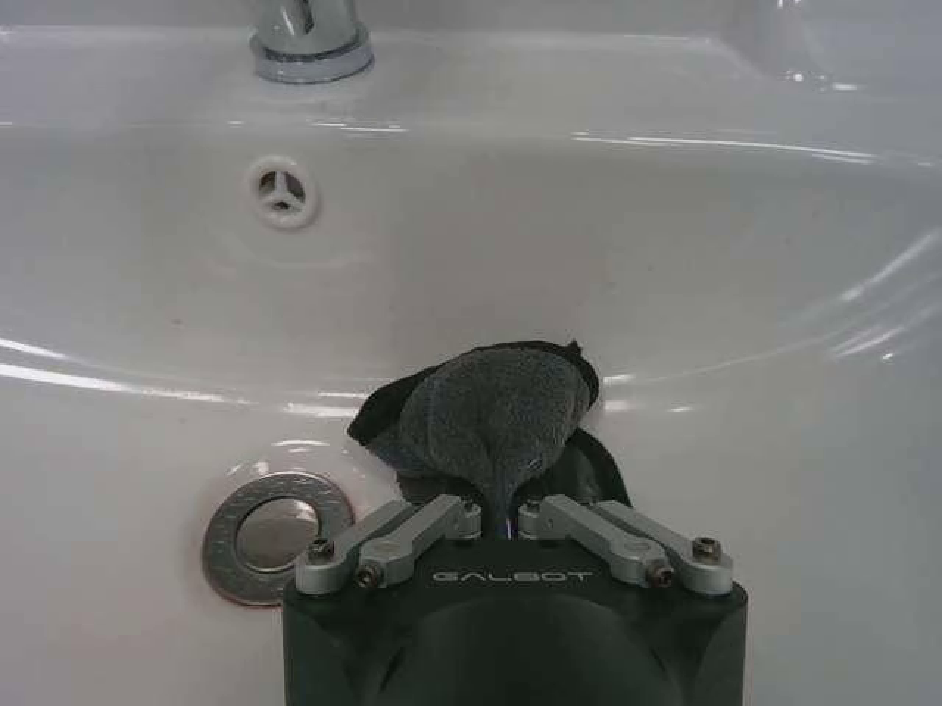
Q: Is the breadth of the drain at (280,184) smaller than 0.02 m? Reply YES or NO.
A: NO
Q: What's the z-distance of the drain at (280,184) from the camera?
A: 24 cm
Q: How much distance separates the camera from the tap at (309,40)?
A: 24 cm
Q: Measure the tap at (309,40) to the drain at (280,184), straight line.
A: 6 cm
